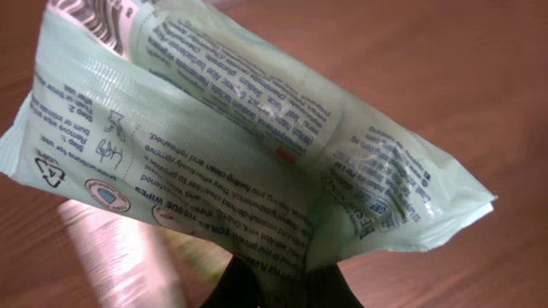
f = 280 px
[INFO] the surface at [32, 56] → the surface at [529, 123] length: 58.4 cm.
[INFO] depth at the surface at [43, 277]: 30.6 cm.
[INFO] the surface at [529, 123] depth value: 32.7 cm.
